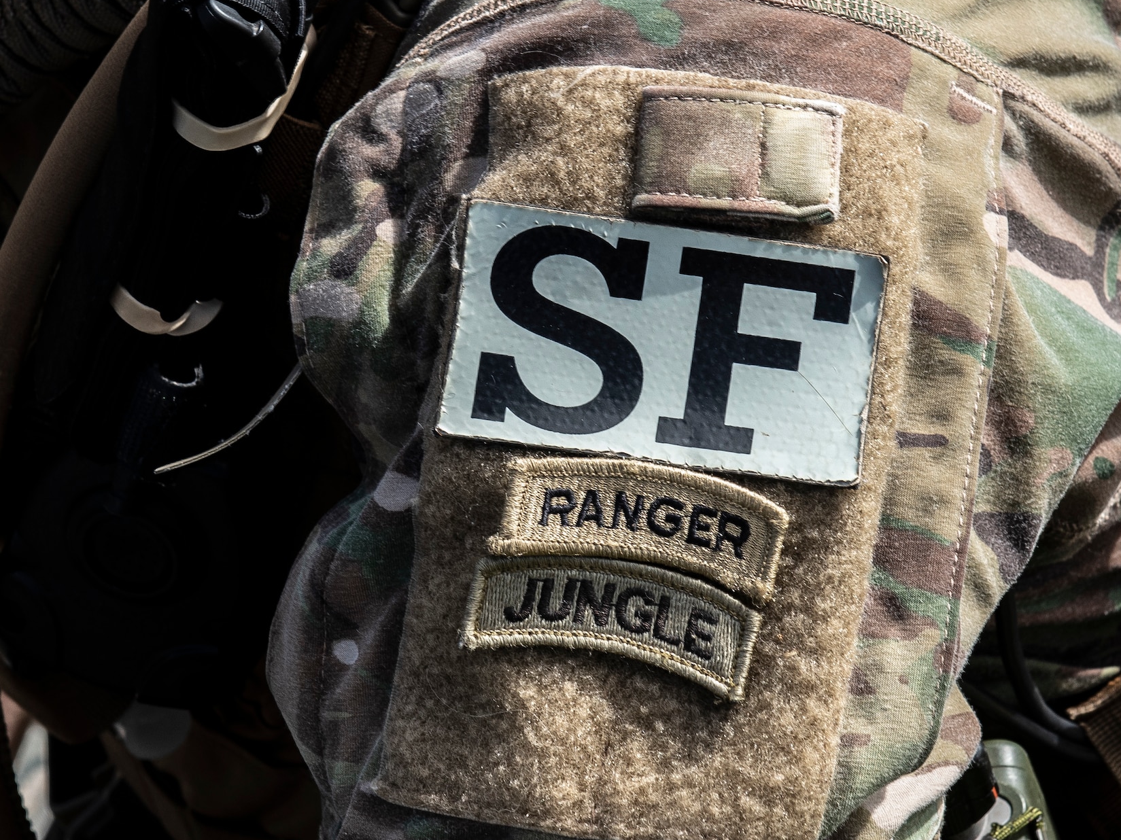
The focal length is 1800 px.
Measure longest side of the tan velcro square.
Approximately 4.3 cm

